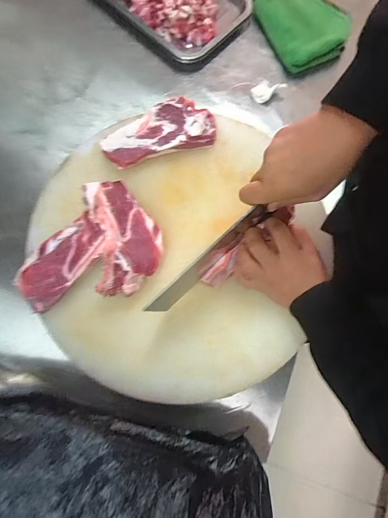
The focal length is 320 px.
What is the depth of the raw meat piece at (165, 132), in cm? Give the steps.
Edge pixels: (101, 145), (213, 116)
True size ≈ 18.7 cm
Size in pixels = √((213 - 101)² + (145 - 116)²) = 116 px
Depth = focal length × true size / size in pixels = 320 × 18.7 / 116 = 51.6 cm
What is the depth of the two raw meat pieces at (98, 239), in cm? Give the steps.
Edge pixels: (130, 192), (35, 312)
True size ≈ 21.3 cm
Size in pixels = √((130 - 35)² + (312 - 192)²) = 153 px
Depth = focal length × true size / size in pixels = 320 × 21.3 / 153 = 44.5 cm
